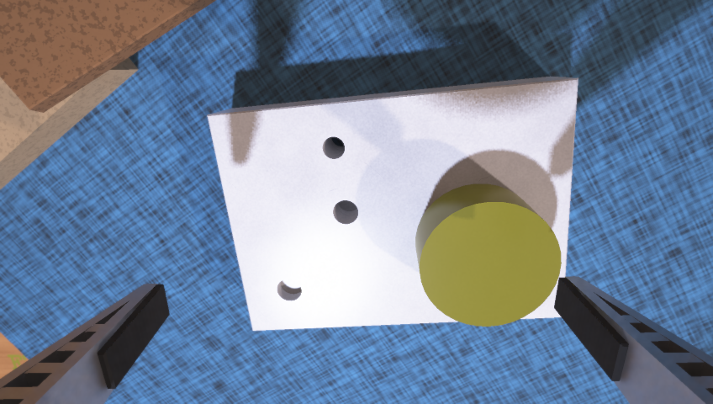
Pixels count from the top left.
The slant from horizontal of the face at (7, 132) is 0°.
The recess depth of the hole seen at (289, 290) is 6mm.
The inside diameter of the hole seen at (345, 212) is 10mm.
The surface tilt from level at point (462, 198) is 90°.
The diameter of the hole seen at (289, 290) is 10mm.
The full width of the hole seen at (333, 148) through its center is 8mm.
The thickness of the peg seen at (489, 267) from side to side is 46mm.
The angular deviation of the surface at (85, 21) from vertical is 69°.
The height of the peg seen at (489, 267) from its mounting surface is 21mm.
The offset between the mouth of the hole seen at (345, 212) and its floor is 15mm.
